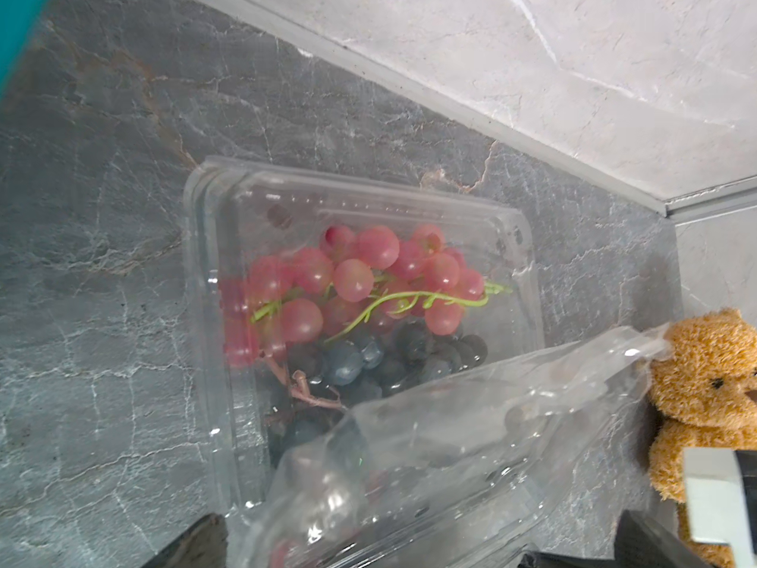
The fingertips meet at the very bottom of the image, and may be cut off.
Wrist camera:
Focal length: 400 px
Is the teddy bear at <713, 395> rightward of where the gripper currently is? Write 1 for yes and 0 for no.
1
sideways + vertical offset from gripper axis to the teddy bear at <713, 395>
296 millimetres to the right and 164 millimetres down
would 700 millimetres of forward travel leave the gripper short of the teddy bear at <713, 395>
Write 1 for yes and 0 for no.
0
